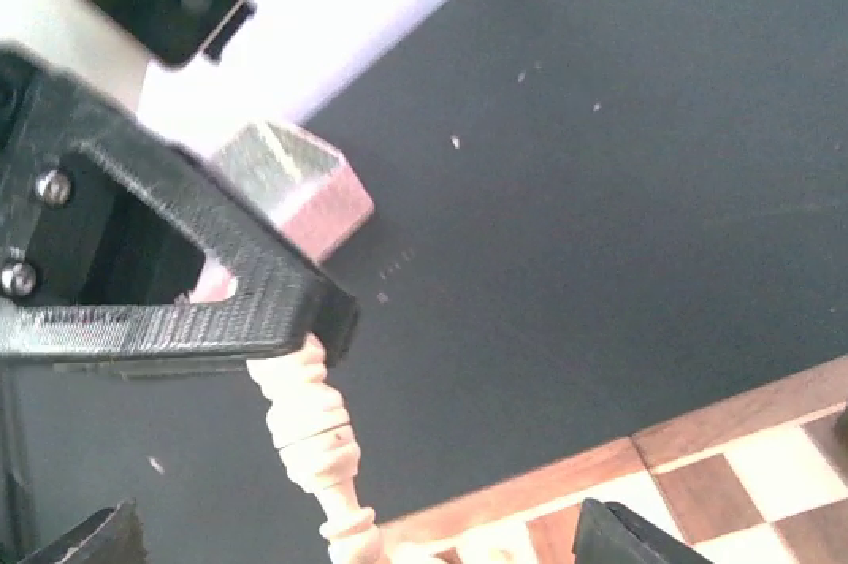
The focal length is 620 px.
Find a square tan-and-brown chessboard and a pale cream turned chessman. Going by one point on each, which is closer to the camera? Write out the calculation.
Square tan-and-brown chessboard: at (748, 477), depth ≈ 23.7 cm
Pale cream turned chessman: at (308, 415), depth ≈ 12.0 cm
Comparison: 12.0 < 23.7
Answer: pale cream turned chessman
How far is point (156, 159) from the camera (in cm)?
12.6
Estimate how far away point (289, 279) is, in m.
0.117
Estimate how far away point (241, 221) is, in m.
0.122
